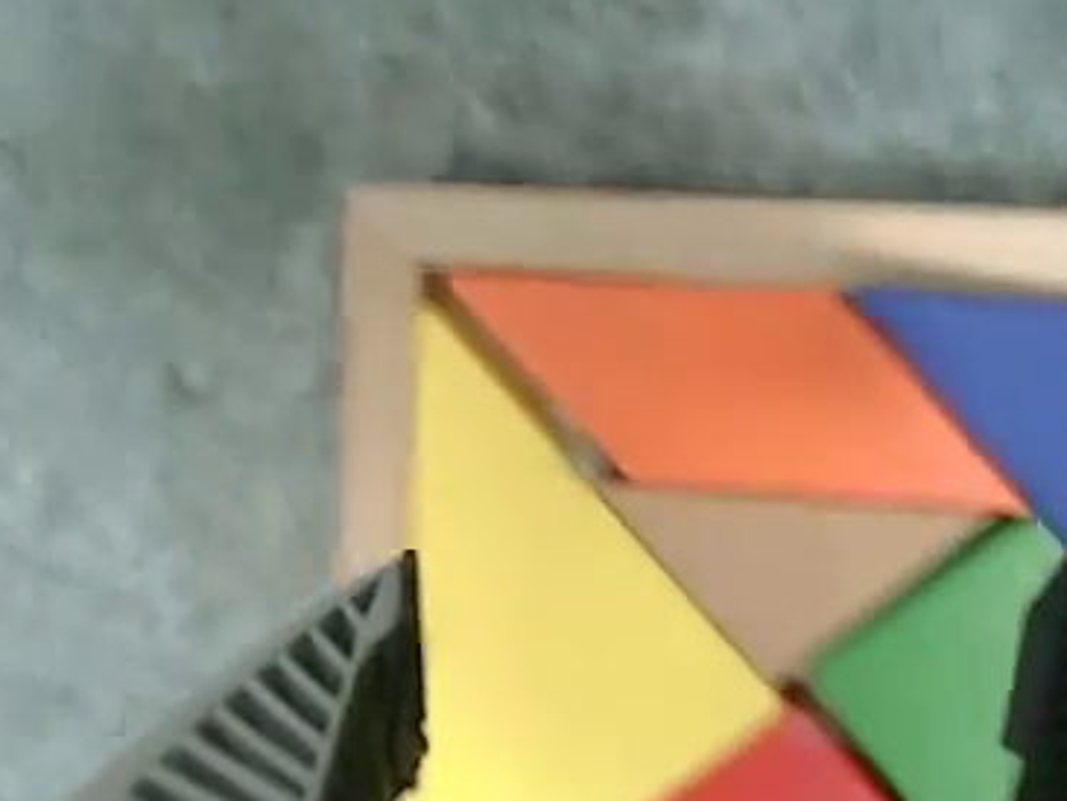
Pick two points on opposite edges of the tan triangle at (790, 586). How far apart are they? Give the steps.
Real size: about 2.3 cm
Edge pixels: (782, 680), (798, 499)
Size in the image = sqrt((798 - 782)^2 + (680 - 499)^2) = 182 px
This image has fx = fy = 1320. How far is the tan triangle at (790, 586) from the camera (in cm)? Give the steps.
Depth = focal length * real size / size in the image = 1320 * 2.3 / 182 = 16.7 cm
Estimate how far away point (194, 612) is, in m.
0.192
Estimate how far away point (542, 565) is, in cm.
16.9
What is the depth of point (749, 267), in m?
0.159
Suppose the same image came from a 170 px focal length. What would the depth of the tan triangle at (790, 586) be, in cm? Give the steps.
Depth = focal length * real size / size in the image = 170 * 2.3 / 182 = 2.1 cm
